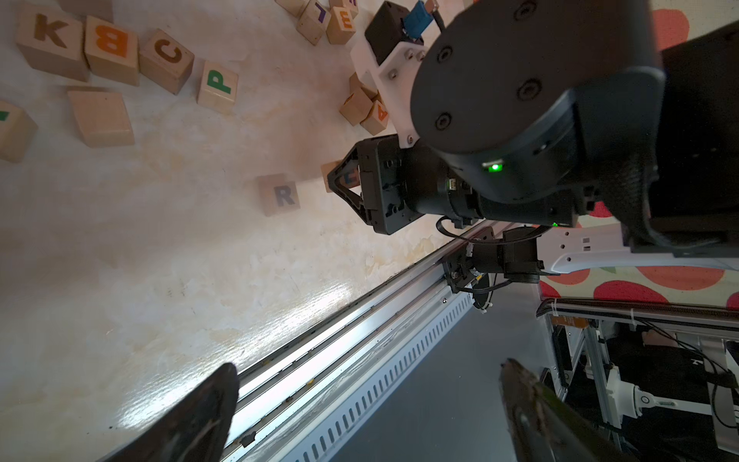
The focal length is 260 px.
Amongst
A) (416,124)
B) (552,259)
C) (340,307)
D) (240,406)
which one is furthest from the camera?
(552,259)

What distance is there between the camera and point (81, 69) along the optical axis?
7.80 inches

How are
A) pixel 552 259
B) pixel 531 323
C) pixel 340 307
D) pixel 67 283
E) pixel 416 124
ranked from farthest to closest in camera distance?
1. pixel 531 323
2. pixel 552 259
3. pixel 340 307
4. pixel 67 283
5. pixel 416 124

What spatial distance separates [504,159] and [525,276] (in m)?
0.448

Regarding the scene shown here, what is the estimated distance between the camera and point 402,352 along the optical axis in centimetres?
39.4

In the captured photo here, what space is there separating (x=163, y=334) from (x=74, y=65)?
0.679 feet

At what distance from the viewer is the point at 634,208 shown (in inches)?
3.79

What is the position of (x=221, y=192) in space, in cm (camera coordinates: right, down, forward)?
(-14.5, -3.2, 26.3)

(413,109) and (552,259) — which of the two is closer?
(413,109)

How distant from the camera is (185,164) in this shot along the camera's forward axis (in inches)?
9.71

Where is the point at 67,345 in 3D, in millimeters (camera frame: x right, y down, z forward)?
(-218, 82, 190)

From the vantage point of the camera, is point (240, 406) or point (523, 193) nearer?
point (523, 193)

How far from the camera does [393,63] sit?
7.24 inches

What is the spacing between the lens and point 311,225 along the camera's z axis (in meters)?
0.322

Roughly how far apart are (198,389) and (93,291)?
7.89 inches

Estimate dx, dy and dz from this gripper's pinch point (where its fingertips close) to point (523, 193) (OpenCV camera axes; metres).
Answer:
(0.067, -0.064, 0.015)

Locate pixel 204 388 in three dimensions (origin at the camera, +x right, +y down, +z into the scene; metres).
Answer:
(-0.049, 0.047, 0.080)

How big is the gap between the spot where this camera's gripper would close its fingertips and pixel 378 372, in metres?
0.303

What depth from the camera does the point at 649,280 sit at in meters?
0.573

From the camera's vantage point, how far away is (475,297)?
526 millimetres

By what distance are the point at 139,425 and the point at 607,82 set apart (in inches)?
13.36

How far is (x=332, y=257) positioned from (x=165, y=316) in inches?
6.90

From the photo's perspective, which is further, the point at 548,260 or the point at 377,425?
the point at 548,260

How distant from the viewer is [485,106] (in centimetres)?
8.6

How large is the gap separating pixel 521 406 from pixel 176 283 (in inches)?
10.47

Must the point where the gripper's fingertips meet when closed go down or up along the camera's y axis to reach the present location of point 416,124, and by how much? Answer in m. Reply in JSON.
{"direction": "up", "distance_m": 0.088}

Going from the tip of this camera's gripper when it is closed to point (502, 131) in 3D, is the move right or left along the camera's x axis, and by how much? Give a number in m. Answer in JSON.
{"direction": "right", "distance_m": 0.044}
